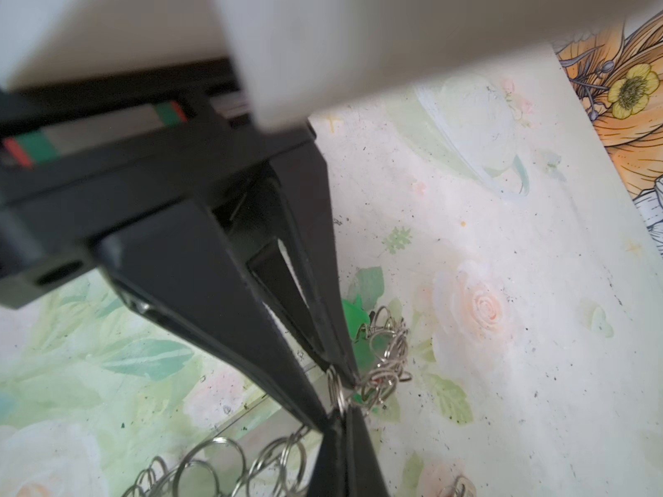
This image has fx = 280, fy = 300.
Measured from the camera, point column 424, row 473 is 210 mm away.
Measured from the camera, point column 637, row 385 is 286 mm away.
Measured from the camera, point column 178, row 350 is 202 mm away.
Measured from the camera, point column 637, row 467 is 255 mm away.
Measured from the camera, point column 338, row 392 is 94 mm away.
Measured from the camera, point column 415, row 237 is 280 mm away.
